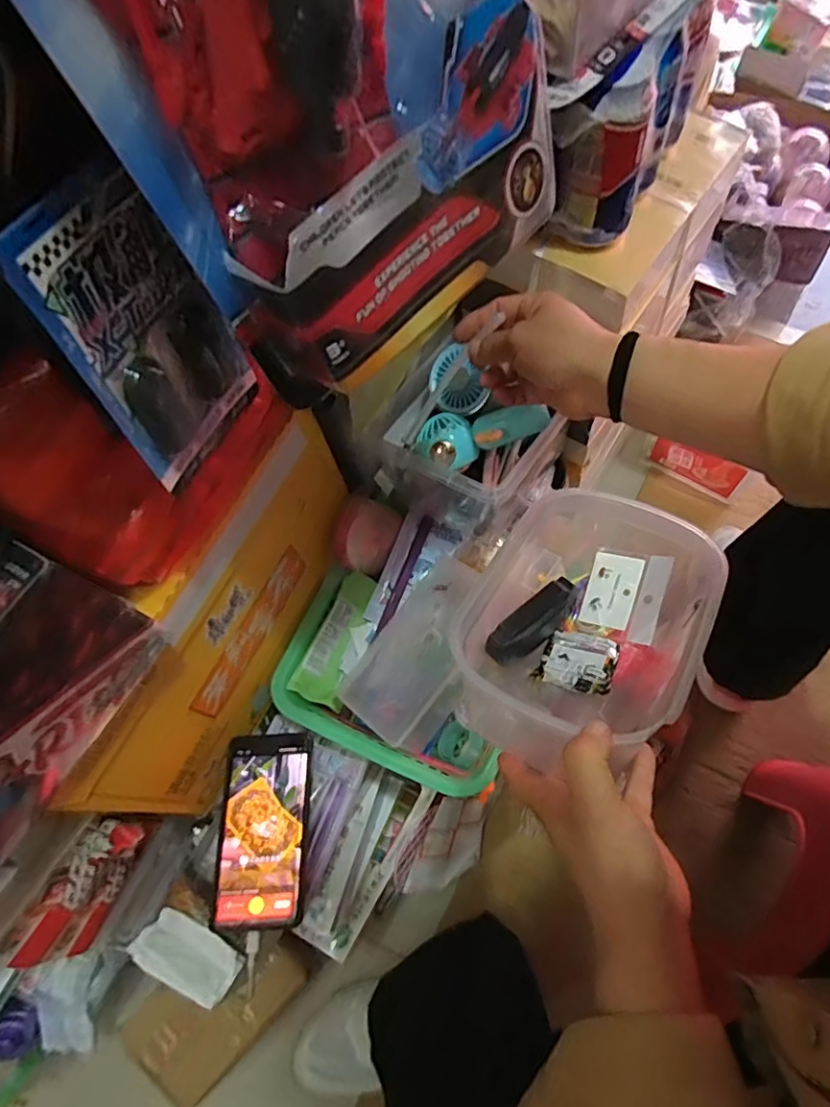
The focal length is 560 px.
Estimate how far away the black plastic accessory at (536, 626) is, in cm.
43.9
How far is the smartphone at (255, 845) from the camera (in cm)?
50.7
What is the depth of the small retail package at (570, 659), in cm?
43.6
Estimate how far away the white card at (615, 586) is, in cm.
45.8
